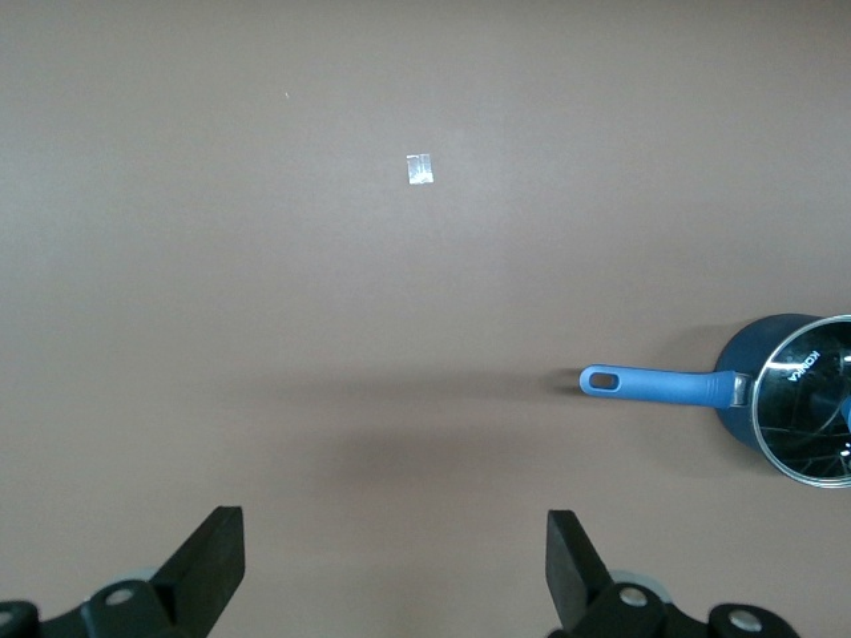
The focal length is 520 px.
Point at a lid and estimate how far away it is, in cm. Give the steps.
Pixel: (802, 388)
Edge pixels: (801, 328), (801, 480)
Span in pixels = 480 - 328 = 152 px
Real span: about 15.1 cm
Depth = focal length * real span / span in pixels = 520 * 15.1 / 152 = 51.7 cm
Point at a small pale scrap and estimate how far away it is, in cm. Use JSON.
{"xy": [418, 162], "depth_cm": 55.0}
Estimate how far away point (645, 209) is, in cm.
55.7
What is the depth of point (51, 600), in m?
0.616
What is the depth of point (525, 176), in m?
0.552
